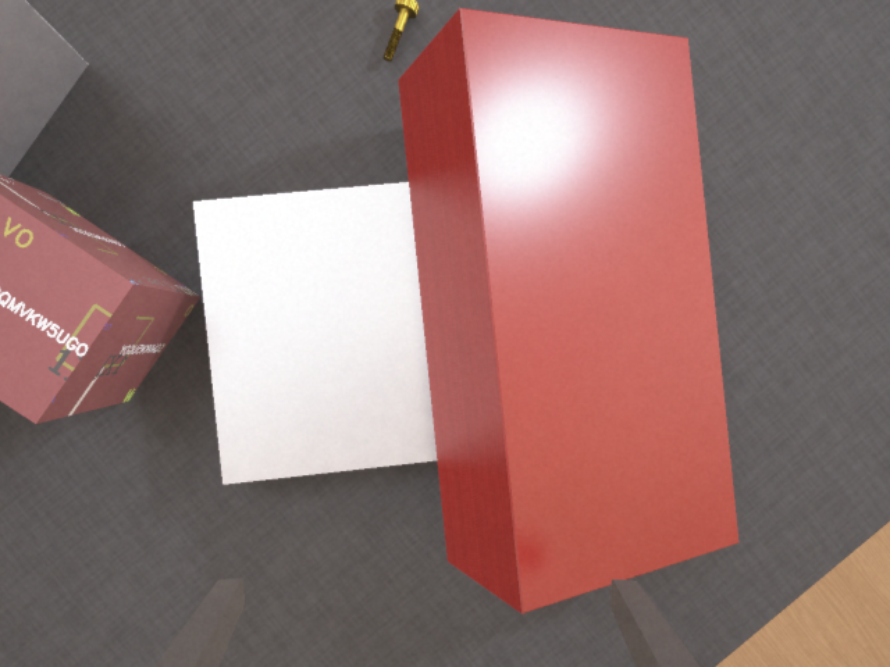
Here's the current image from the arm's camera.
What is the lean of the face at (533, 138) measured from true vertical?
69°
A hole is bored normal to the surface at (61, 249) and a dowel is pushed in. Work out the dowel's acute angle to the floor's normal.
0°
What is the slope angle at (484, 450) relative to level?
69°
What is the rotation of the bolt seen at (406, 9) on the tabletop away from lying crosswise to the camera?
70°
